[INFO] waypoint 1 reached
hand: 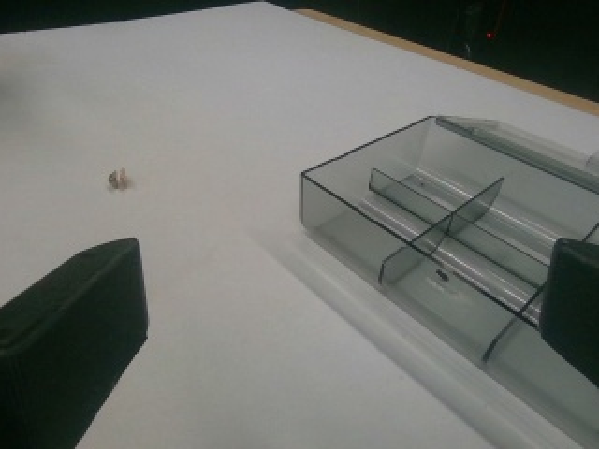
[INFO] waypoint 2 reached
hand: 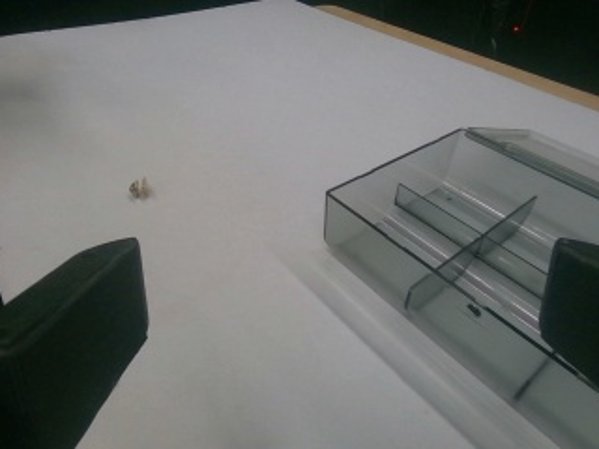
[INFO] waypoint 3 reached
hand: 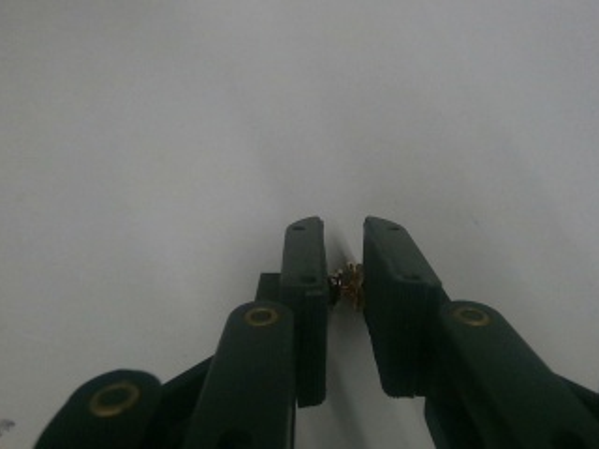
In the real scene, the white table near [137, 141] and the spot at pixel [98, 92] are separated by 23 mm, point to point.
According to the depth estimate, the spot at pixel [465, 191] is 123 mm from the camera.
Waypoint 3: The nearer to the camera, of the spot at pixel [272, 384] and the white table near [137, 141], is the spot at pixel [272, 384].
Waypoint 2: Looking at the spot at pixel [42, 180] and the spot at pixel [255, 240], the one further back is the spot at pixel [42, 180].
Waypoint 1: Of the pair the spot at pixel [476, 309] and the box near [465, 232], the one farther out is the box near [465, 232].
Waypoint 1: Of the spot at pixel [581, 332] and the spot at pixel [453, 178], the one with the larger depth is the spot at pixel [453, 178].
